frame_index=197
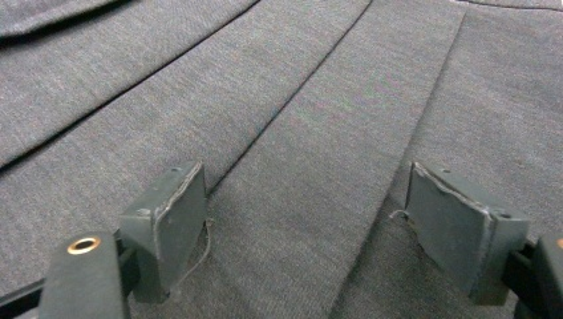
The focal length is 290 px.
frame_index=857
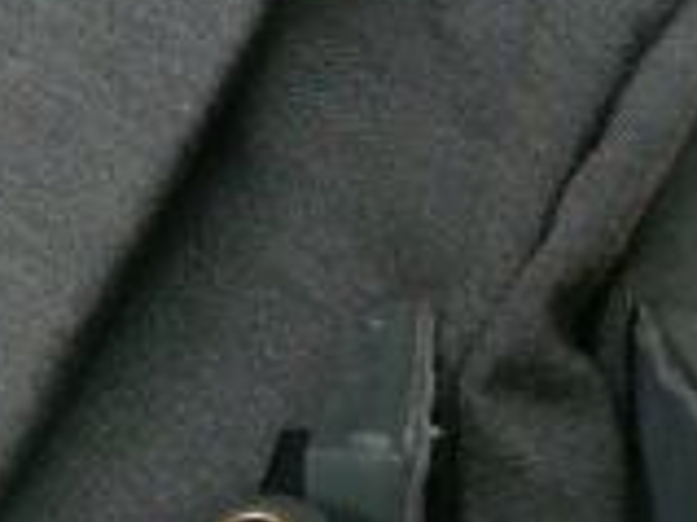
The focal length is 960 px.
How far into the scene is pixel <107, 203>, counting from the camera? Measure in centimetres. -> 12.1 centimetres
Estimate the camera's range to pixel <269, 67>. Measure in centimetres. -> 13.5 centimetres
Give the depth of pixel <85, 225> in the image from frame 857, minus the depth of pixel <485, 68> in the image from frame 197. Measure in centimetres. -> -4.7 centimetres
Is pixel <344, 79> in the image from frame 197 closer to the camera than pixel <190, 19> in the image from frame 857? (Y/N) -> N
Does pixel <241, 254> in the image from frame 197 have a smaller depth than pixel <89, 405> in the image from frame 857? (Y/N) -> Y
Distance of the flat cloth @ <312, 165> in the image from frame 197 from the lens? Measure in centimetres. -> 12.6 centimetres
